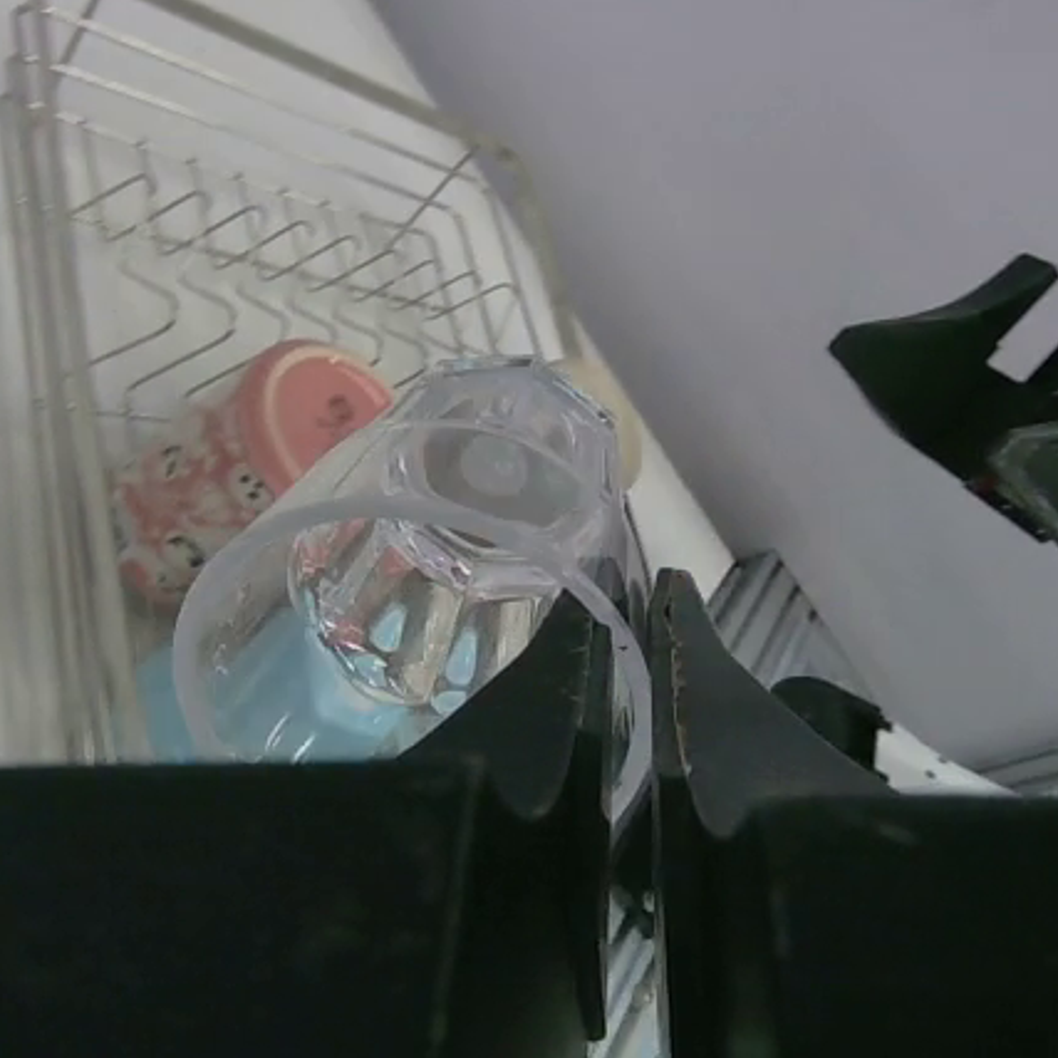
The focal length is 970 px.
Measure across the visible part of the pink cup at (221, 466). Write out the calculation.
True span: about 13.0 cm
Edges: (120, 562), (342, 354)
Span in pixels = sqrt((342 - 120)^2 + (562 - 354)^2) = 304 px
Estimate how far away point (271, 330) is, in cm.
57.1
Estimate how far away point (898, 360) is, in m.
0.402
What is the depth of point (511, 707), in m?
0.091
